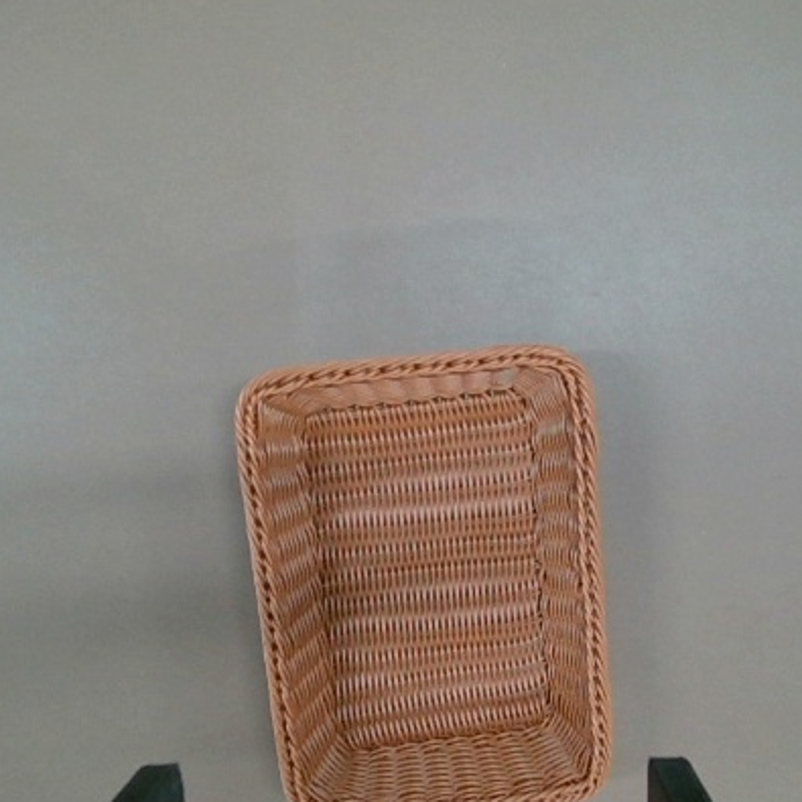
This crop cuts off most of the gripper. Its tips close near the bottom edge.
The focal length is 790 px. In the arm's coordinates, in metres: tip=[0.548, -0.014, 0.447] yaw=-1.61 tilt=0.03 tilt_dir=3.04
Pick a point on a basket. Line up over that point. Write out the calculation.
Basket: at (421, 486)
Where the gripper would land: (451, 480)
Offset right in the picture ≈ -0.023 m
Offset up in the picture ≈ -0.004 m
Picture right, in the arm's axes = (cos(yaw), sin(yaw)) = (cos(-1.61), sin(-1.61)) = (-0.039, -0.999)
Picture up, in the arm's axes = (-sin(yaw), cos(yaw)) = (0.999, -0.039)
Move = offset right × picture right + offset up × picture up = -0.023 × (-0.039, -0.999) + (-0.004) × (0.999, -0.039) = (-0.003, 0.023) m
Target = tip + move = (0.548, -0.014) + (-0.003, 0.023) = (0.545, 0.009) m
Length of the move = √((-0.003)² + 0.023²) = 0.023 m
Lined up before the move (within 0.02 m)? 0.023 ≥ 0.02, so no
